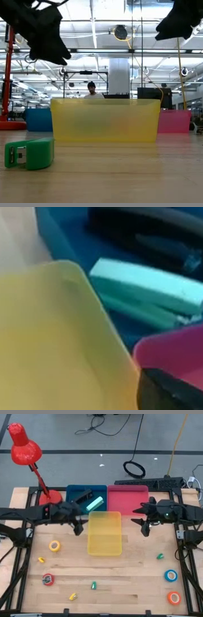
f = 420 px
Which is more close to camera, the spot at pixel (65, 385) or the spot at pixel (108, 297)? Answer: spot at pixel (65, 385)
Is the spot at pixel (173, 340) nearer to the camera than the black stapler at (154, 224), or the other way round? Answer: spot at pixel (173, 340)
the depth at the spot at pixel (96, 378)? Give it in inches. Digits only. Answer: 15.5
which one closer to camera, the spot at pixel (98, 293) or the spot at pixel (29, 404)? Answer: spot at pixel (29, 404)
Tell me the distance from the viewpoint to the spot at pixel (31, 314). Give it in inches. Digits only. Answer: 16.5
